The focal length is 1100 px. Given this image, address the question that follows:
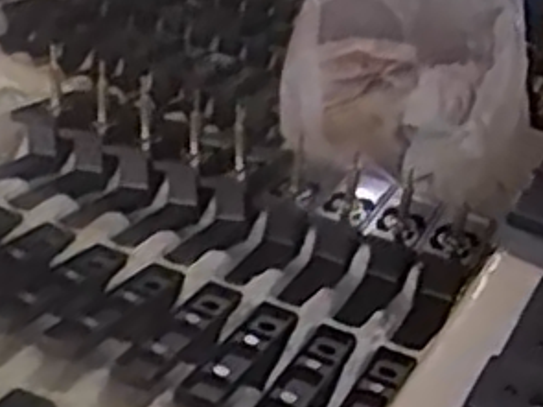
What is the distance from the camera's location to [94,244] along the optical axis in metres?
0.877

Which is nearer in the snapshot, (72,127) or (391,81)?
(72,127)

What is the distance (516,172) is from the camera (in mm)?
1299

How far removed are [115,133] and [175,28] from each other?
661 mm

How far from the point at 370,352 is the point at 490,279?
6.89 inches

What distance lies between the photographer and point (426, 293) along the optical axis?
905 mm

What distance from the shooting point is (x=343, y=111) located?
1.264 meters

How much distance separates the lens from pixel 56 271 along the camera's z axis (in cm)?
84.1

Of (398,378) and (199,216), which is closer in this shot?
(398,378)

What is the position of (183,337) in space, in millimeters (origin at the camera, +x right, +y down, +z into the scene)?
(-60, 93, 763)

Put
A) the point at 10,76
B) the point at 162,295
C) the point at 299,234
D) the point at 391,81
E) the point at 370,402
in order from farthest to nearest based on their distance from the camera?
the point at 10,76, the point at 391,81, the point at 299,234, the point at 162,295, the point at 370,402

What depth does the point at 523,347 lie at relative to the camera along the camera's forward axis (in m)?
0.580

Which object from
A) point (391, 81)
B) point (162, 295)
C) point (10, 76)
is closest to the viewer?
point (162, 295)

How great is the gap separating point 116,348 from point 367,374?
0.607 feet

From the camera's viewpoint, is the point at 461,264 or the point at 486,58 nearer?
the point at 461,264

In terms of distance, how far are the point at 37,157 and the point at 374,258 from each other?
0.321m

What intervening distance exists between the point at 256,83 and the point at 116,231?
24.71 inches

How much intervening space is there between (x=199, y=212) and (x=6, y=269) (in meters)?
0.195

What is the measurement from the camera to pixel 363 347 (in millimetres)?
806

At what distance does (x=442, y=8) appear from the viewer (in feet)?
4.658

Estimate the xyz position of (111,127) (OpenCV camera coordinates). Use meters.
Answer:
(-0.143, -0.068, 1.004)

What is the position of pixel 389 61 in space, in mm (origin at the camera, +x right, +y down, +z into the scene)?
(137, -165, 1277)

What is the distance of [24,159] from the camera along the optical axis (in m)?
1.015
